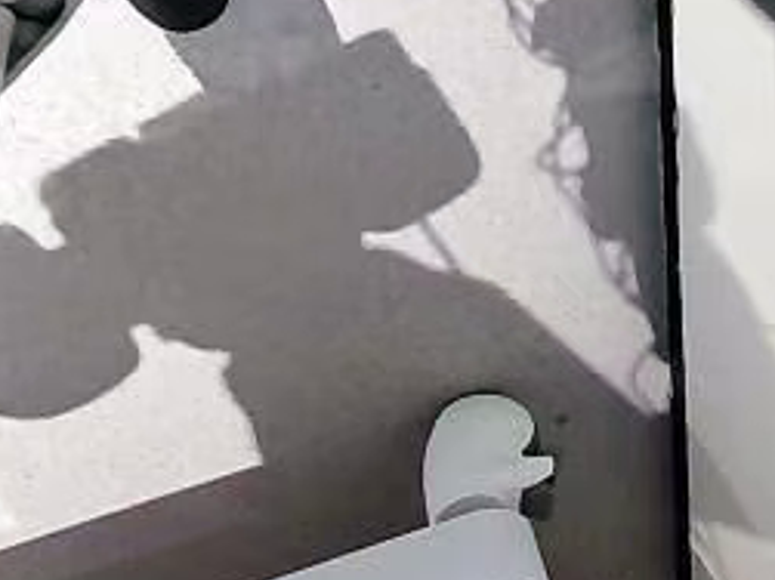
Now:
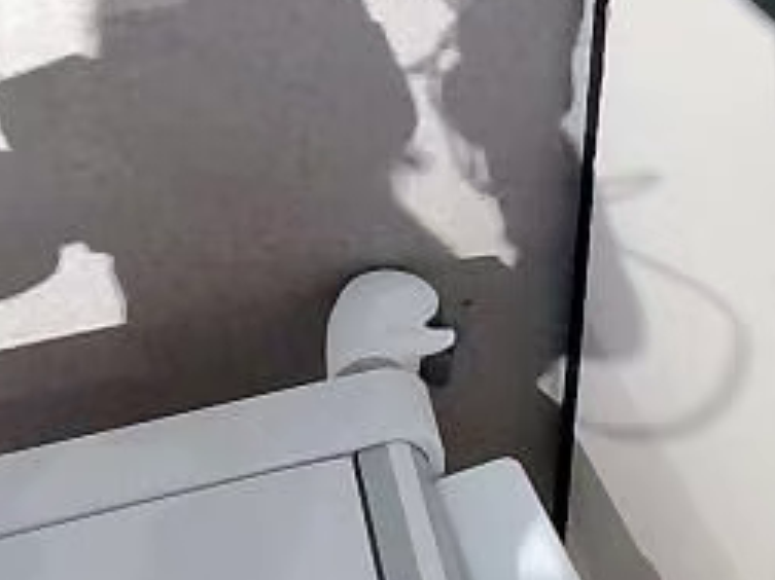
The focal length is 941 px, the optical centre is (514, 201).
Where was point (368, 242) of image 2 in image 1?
[457, 359]
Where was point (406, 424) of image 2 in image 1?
[512, 570]
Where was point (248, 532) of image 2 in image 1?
out of view
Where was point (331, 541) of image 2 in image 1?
out of view
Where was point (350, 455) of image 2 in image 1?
out of view
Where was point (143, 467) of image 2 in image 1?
out of view
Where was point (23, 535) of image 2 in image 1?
out of view
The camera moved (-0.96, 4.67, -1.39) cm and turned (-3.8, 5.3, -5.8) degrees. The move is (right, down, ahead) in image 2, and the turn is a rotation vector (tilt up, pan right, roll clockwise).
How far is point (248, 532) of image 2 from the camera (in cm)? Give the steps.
Same point in image 1: out of view, so can't triangulate
Depth by eye ≈ 62.0 cm
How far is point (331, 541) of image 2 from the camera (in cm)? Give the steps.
Same point in image 1: out of view, so can't triangulate
Depth by eye ≈ 61.3 cm
